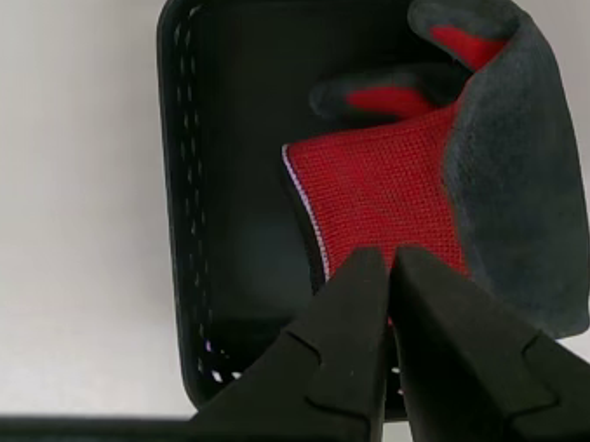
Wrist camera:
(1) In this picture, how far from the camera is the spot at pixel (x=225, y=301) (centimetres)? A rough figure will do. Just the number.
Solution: 33
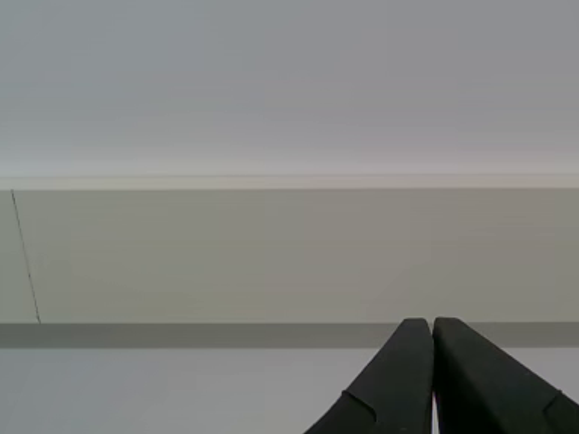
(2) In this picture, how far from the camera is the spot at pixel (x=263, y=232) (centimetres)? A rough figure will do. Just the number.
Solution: 46
